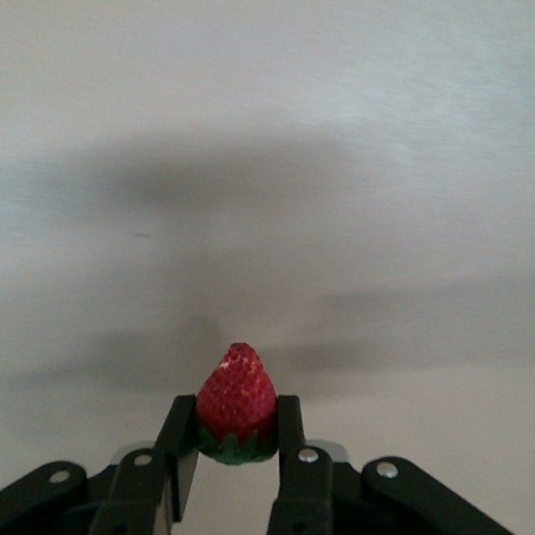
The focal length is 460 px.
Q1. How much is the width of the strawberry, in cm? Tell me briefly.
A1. Around 2.6 centimetres, I'd say.

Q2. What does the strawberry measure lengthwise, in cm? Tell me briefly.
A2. 3.8 centimetres.

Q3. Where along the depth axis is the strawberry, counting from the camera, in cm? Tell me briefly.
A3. Depth: 14.2 centimetres.

